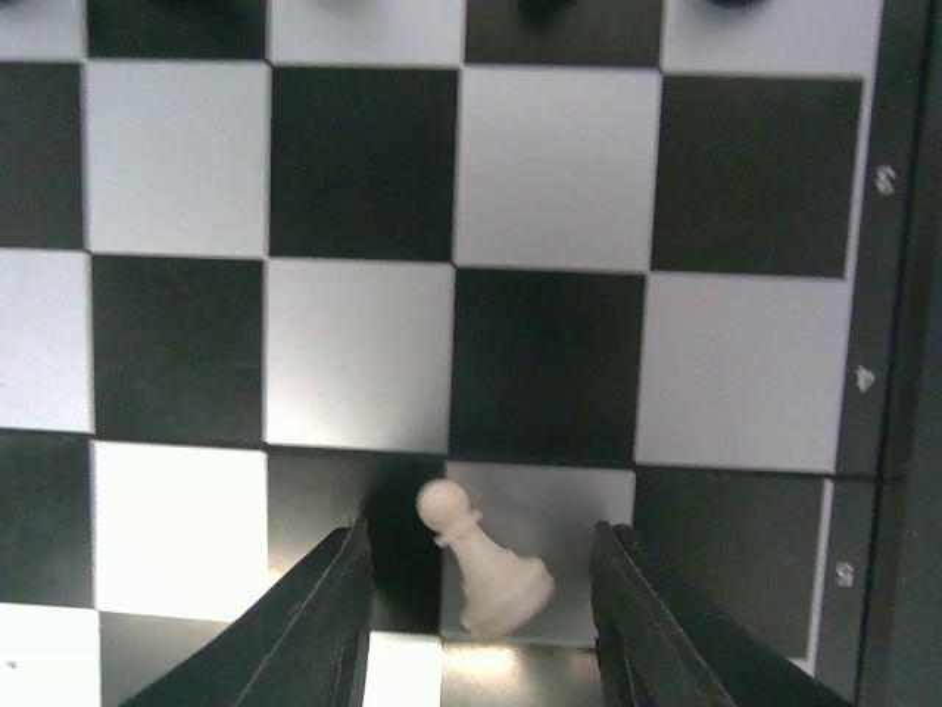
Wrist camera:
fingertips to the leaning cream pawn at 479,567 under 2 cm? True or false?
True.

